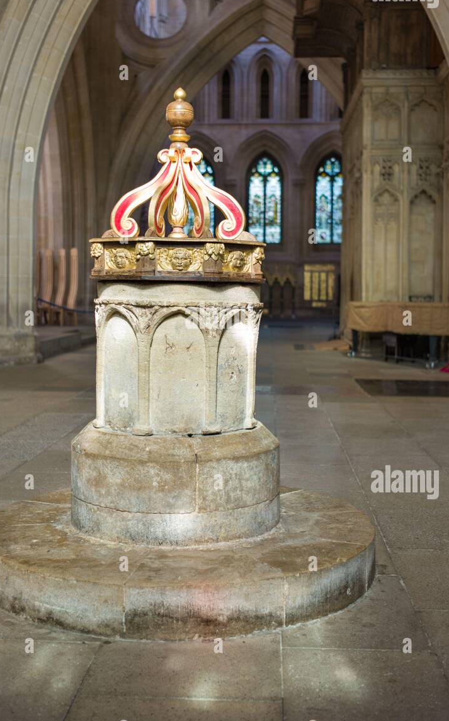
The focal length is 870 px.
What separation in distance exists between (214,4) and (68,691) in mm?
27833

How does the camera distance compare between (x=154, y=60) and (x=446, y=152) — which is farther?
(x=154, y=60)

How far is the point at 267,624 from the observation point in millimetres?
3674

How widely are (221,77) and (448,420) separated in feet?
110

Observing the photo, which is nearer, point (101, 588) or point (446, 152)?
point (101, 588)

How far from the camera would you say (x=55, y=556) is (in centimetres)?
401

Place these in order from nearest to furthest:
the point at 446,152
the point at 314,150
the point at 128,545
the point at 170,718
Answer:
the point at 170,718 < the point at 128,545 < the point at 446,152 < the point at 314,150

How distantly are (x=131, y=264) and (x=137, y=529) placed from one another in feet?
4.37

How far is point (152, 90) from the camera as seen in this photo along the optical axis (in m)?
27.7

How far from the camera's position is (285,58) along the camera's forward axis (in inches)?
1547

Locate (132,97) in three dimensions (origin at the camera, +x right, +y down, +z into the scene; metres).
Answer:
(-2.99, -8.55, 28.04)

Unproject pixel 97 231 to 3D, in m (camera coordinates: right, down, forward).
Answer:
(-3.98, -4.06, 27.14)

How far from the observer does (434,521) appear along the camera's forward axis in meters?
5.24

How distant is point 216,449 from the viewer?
432 cm

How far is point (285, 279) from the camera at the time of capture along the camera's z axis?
129ft

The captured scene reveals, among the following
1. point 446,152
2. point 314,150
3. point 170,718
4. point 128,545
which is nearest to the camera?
point 170,718

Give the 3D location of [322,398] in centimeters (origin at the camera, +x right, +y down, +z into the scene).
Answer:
(124, 48, 1094)

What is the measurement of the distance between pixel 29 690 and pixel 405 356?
14.0 meters

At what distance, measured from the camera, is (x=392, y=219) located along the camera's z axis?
1823 centimetres

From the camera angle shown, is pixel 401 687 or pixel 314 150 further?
pixel 314 150

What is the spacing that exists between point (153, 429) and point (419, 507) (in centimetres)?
210

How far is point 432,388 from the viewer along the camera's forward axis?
12.0 m

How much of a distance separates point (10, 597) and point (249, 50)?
127 ft
